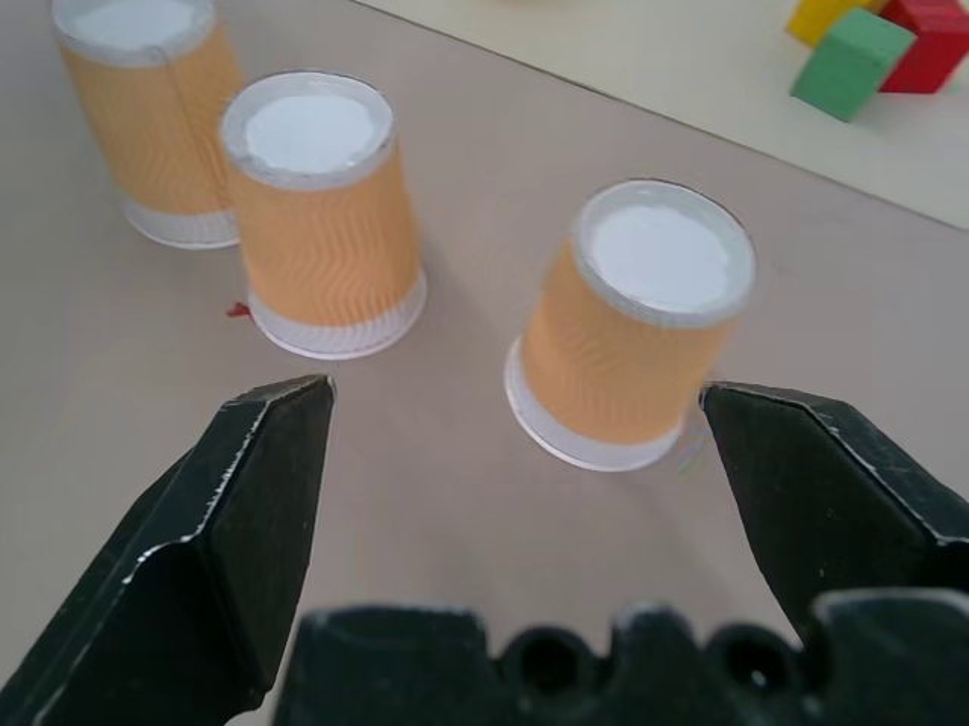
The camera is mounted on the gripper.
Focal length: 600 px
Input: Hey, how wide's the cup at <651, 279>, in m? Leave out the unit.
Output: 0.057
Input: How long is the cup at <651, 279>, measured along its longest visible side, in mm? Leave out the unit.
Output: 103
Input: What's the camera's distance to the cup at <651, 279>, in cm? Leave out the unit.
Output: 16.8
